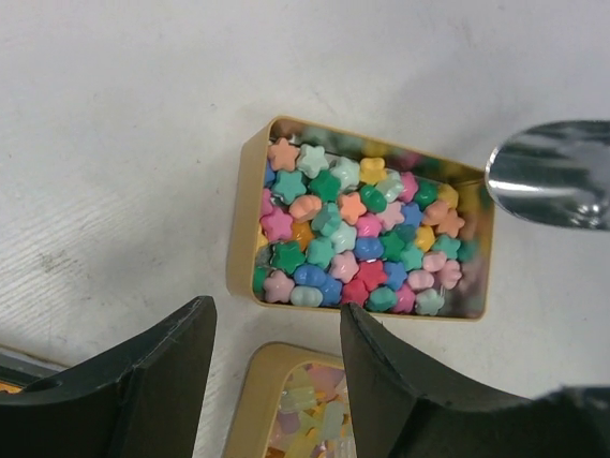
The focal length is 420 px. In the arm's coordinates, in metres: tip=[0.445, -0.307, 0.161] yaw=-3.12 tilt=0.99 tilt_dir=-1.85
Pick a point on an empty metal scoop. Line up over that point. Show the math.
Empty metal scoop: at (566, 189)
Going straight down, the gripper lands at: (198, 295)
Error right in the image ≈ 0.179 m
Error up in the image ≈ 0.063 m
Image right, in the arm's axes = (cos(yaw), sin(yaw)) = (cos(-3.12), sin(-3.12)) = (-1.000, -0.022)
Image up, in the arm's axes = (-sin(yaw), cos(yaw)) = (0.022, -1.000)
Move = error right × image right + error up × image up = 0.179 × (-1.000, -0.022) + 0.063 × (0.022, -1.000) = (-0.178, -0.067) m
New position = tip + move = (0.445, -0.307) + (-0.178, -0.067) = (0.267, -0.374) m
Distance to move = √((-0.178)² + (-0.067)²) = 0.190 m
Lined up already (within 0.02 m)? 0.190 ≥ 0.02, so no
